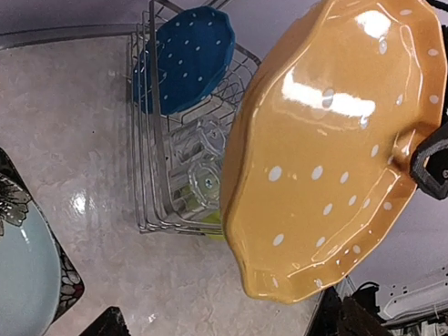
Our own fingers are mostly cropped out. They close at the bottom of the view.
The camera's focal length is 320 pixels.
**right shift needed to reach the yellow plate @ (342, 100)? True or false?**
true

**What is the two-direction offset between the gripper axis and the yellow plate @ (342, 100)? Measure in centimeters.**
right 5.5 cm; up 4.9 cm

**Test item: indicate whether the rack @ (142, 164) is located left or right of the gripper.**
left

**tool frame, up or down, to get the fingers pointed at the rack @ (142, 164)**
down

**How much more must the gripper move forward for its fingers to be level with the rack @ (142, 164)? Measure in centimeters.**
36.1 cm

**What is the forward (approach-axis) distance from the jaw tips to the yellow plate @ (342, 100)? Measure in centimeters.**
8.4 cm

